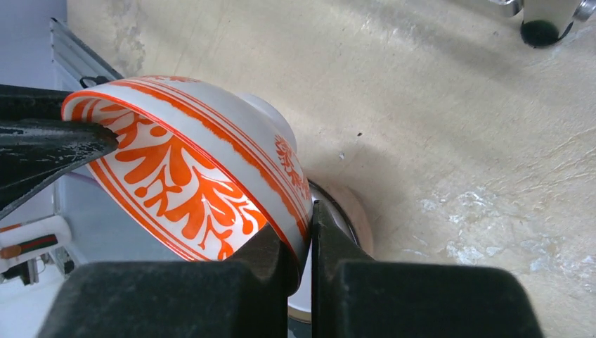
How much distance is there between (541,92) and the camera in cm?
18.1

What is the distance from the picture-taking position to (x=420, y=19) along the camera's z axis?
0.687 ft

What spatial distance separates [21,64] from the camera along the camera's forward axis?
1.835 ft

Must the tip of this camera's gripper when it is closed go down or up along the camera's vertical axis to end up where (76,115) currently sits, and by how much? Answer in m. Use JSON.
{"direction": "up", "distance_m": 0.038}

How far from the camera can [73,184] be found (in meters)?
0.681

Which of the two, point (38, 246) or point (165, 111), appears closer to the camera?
point (165, 111)

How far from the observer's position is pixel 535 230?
0.649 feet

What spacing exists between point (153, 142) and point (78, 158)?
31mm

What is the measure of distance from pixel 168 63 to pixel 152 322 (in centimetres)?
42.2

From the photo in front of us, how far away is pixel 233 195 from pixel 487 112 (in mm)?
170

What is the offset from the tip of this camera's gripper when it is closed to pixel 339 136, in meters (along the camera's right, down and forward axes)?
(0.033, -0.048, 0.118)

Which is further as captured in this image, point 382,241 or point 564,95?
point 382,241

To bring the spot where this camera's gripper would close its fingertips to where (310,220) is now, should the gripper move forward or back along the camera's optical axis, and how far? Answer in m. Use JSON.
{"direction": "back", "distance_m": 0.039}

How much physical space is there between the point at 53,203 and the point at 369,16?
0.943 metres

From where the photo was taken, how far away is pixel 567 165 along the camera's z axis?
0.181 m

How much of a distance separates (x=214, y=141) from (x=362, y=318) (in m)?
0.071

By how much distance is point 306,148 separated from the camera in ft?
0.956

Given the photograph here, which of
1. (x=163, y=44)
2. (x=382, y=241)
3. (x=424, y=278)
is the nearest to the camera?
(x=424, y=278)

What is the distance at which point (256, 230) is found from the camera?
154mm

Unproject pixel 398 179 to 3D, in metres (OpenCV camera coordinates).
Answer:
(0.076, 0.005, 0.245)

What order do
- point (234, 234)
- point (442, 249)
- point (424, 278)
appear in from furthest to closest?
point (442, 249), point (234, 234), point (424, 278)

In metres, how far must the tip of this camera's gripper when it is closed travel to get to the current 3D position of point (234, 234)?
0.039

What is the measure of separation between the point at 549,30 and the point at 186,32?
0.342 m

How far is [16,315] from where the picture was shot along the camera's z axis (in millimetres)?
1983

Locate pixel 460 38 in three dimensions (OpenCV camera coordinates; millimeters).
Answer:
(103, -89, 199)

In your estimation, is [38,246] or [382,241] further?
[38,246]

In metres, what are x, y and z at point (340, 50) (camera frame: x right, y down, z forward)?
(0.030, -0.101, 0.249)
